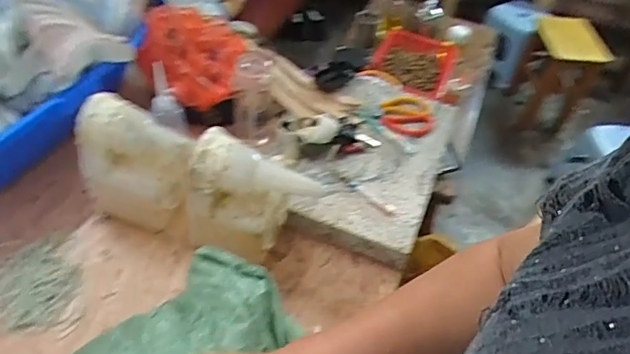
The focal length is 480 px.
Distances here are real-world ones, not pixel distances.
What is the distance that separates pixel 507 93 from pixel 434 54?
2.778 feet

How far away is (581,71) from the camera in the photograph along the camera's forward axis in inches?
84.29

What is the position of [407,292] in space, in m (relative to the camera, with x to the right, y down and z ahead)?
(0.082, 0.103, 0.423)

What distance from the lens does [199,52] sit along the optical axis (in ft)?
2.906

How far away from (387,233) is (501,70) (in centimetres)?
186.5

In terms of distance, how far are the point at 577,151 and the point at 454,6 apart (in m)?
0.997

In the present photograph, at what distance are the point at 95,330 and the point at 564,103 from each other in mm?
2144

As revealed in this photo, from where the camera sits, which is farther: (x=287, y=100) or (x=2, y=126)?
(x=287, y=100)

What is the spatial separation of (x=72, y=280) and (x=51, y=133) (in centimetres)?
23.3

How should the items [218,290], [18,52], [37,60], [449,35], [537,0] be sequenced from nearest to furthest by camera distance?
[218,290] → [18,52] → [37,60] → [449,35] → [537,0]

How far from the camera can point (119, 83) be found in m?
0.854

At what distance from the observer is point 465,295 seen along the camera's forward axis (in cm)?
40.7

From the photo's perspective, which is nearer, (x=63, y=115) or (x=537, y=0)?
(x=63, y=115)

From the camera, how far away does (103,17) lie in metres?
0.876

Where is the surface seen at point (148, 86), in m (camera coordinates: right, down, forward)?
(-0.308, -0.168, 0.880)

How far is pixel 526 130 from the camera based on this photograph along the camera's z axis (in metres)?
2.266

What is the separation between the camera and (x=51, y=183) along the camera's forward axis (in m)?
0.804

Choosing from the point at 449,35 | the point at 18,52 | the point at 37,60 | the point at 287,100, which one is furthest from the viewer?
the point at 449,35

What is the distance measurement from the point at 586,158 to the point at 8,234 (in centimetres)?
192.0

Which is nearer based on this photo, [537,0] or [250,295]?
[250,295]

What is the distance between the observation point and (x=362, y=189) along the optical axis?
82.2 cm

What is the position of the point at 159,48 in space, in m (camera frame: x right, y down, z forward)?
(-0.305, -0.253, 0.931)

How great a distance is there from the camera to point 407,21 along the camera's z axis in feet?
5.364
